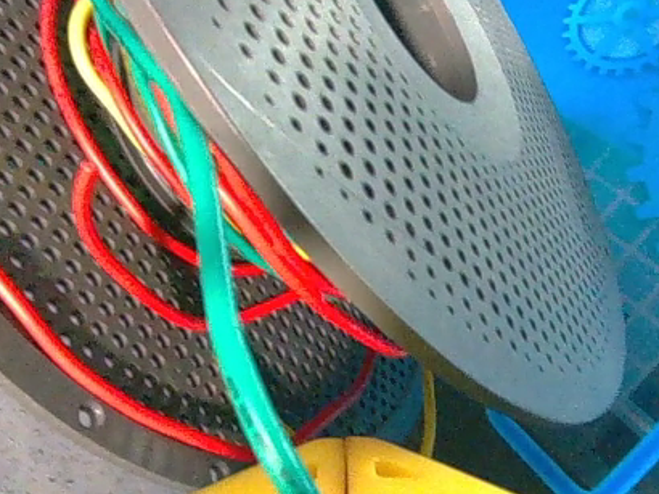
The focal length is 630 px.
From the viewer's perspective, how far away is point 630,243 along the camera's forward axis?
1.758ft

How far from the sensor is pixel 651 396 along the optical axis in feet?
1.619

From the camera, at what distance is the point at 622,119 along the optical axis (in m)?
0.568

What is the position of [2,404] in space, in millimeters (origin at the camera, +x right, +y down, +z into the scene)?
(-210, 101, 405)

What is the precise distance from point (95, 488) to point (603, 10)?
60.6 cm

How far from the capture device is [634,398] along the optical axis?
0.500 m

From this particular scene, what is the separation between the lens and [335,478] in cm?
7.7

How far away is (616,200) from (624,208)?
0.035ft

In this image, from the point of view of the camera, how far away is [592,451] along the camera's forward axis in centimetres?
50.8

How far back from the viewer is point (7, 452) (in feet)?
1.228

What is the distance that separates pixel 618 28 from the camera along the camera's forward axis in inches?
23.47

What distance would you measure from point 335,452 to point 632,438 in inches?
19.28

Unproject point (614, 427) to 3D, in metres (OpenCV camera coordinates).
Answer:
(0.229, 0.145, 0.503)
